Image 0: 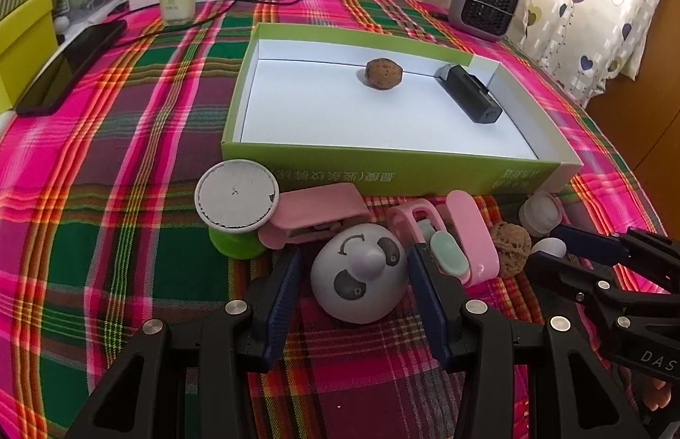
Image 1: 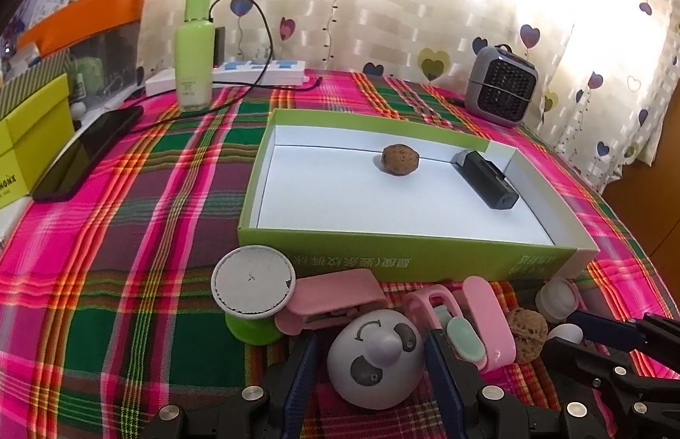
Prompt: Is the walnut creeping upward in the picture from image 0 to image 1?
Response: no

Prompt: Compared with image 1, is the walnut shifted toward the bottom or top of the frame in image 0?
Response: top

